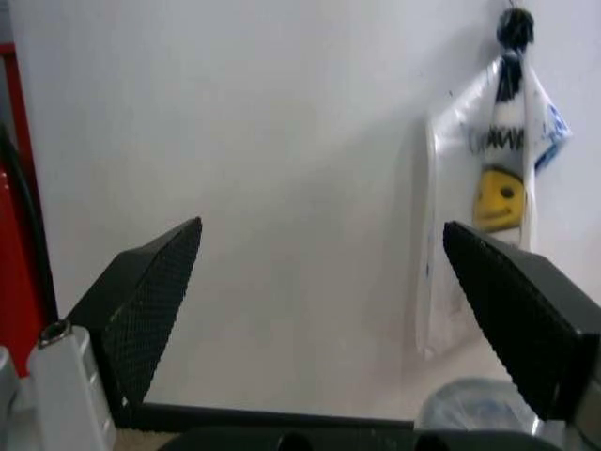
Is the point at (532, 90) less than 20 cm from the camera? Answer: no
I want to know how far the point at (446, 310) is from the camera. Answer: About 51.4 cm from the camera.
what is distance between the point at (446, 310) and the point at (256, 312) Answer: Somewhere around 33.7 cm.
Compute the norm of the vector from the point at (358, 387) to the point at (239, 308). Answer: Estimated: 26.6 cm.
